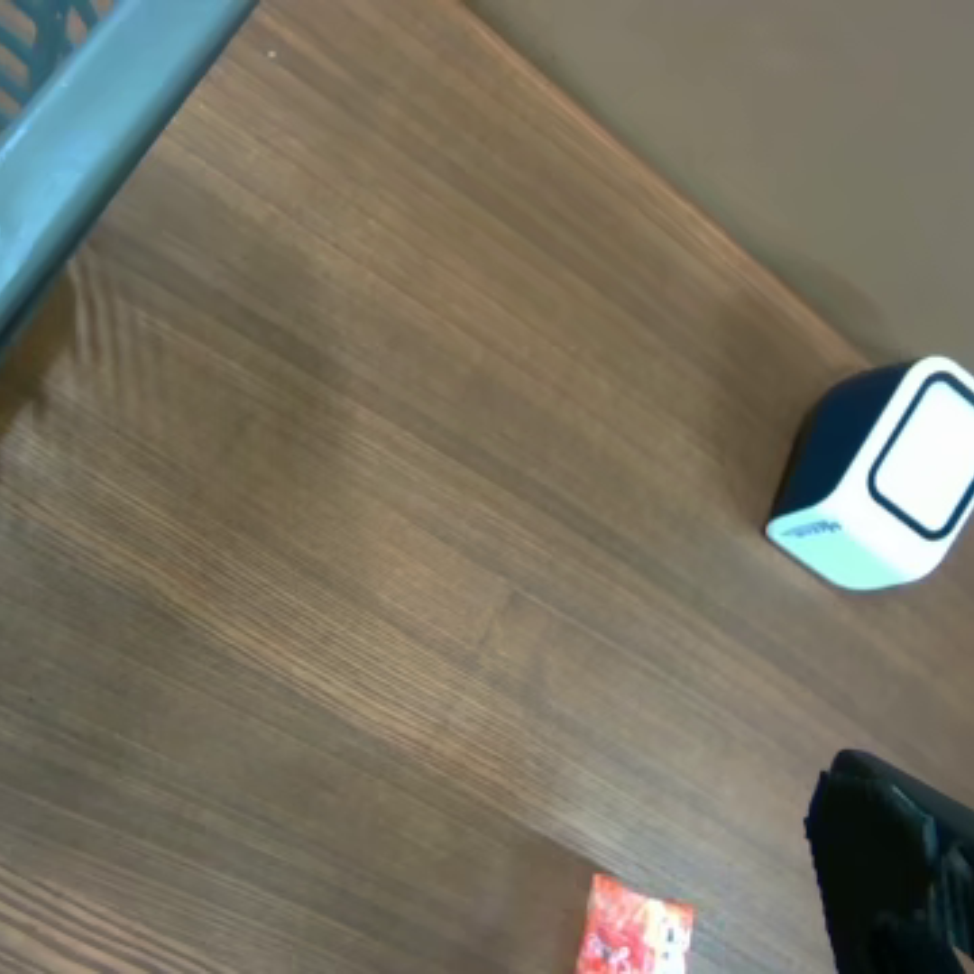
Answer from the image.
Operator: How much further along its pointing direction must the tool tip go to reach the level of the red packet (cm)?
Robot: 24.3cm
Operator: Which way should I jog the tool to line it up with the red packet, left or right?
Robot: right
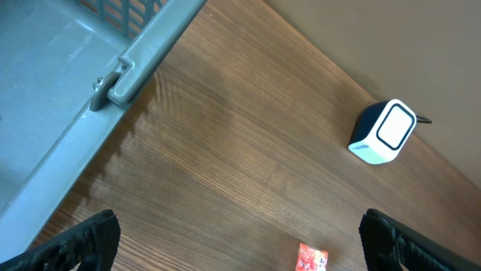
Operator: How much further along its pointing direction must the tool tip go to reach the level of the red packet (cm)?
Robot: 24.6cm
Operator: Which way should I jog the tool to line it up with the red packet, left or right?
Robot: right
